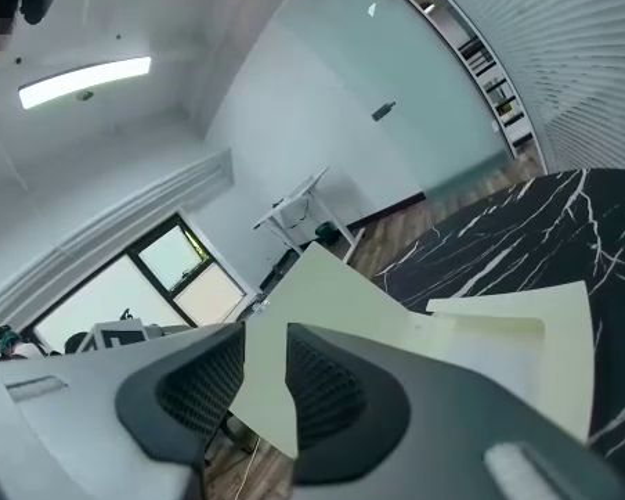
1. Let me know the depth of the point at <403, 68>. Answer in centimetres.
The depth is 130.9 centimetres.
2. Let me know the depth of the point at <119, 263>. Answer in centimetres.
The depth is 200.5 centimetres.
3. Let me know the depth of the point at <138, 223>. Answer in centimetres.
The depth is 208.4 centimetres.
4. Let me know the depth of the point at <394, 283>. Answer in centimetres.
The depth is 54.0 centimetres.
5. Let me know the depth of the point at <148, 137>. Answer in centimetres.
The depth is 215.4 centimetres.
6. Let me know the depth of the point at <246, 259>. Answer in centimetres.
The depth is 307.5 centimetres.
